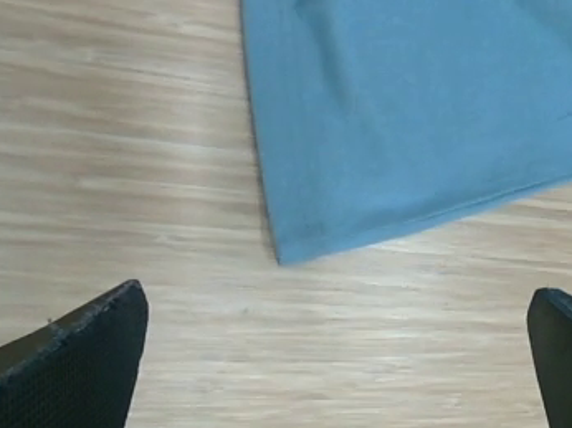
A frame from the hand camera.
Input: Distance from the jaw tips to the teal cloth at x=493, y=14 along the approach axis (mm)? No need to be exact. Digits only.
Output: 191
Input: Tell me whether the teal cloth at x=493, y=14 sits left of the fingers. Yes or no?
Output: no
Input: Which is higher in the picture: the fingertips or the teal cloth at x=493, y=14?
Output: the teal cloth at x=493, y=14
